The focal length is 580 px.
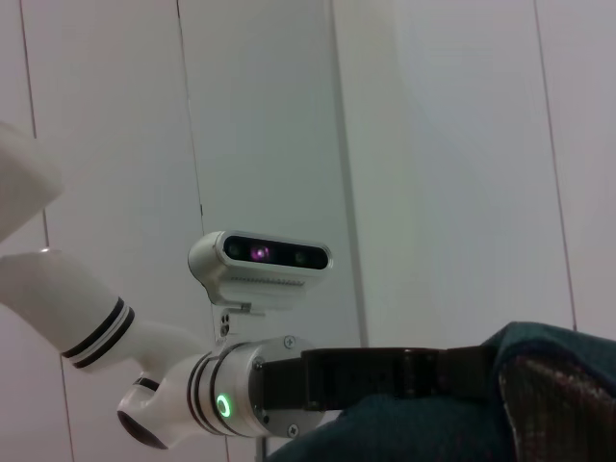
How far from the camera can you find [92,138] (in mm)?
1332

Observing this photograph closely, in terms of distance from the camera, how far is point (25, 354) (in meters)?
1.330

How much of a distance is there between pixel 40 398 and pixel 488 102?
116.5 cm

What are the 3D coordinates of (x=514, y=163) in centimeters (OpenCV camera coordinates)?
(24.3, -8.5, 71.0)

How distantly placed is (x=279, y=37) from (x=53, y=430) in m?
1.046

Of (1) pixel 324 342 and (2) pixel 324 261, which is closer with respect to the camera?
(2) pixel 324 261

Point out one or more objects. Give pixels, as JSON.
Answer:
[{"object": "bag", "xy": [433, 423]}]

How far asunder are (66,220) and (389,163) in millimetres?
743

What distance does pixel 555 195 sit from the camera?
646 mm

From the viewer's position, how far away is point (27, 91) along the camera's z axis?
1322mm

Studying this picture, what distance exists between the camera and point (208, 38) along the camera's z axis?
1.356 m

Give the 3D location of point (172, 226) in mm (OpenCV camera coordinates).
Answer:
(-328, -16, 1351)

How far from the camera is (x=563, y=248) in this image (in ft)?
2.125

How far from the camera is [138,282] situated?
1.346m

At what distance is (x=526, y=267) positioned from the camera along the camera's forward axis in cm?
71.5

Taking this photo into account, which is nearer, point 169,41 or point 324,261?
point 324,261

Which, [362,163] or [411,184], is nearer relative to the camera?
[411,184]

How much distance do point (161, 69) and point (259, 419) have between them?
117.1 centimetres
